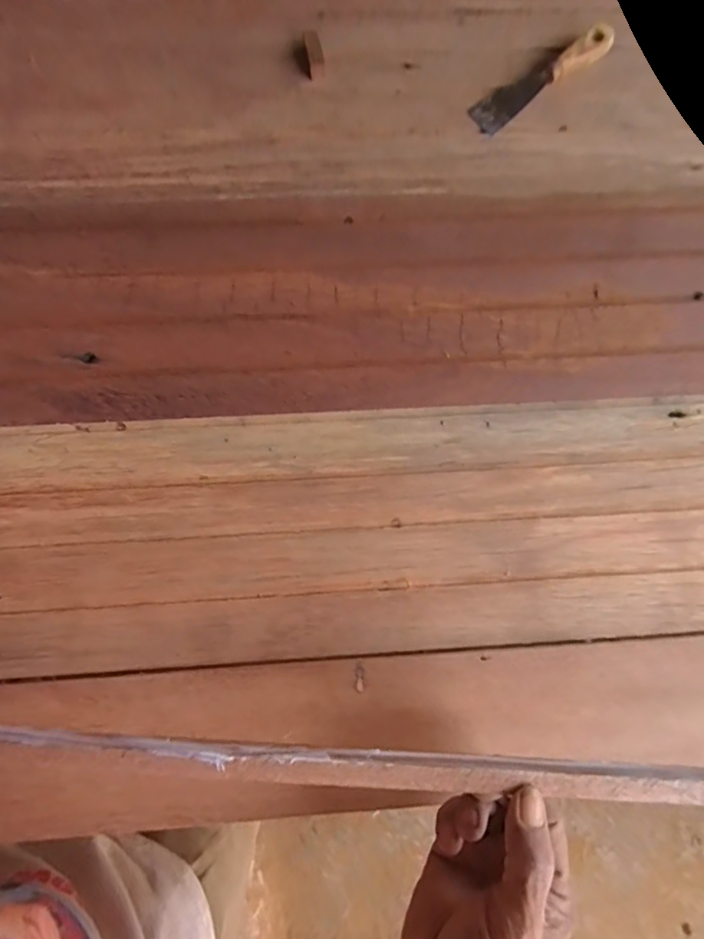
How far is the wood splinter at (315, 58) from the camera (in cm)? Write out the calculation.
Edge pixels: (309, 30), (318, 78)
Real size parallel to the image plane ~ 4.9 cm
Size in the image = sqrt((318 - 309)**2 + (78 - 30)**2) = 49 px
Focal length ~ 480 px
Depth = focal length * real size / size in the image = 480 * 4.9 / 49 = 48.0 cm
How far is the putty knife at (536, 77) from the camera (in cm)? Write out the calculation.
Edge pixels: (475, 124), (610, 27)
Real size parallel to the image plane ~ 16.7 cm
Size in the image = sqrt((610 - 475)**2 + (124 - 27)**2) = 166 px
Depth = focal length * real size / size in the image = 480 * 16.7 / 166 = 48.3 cm
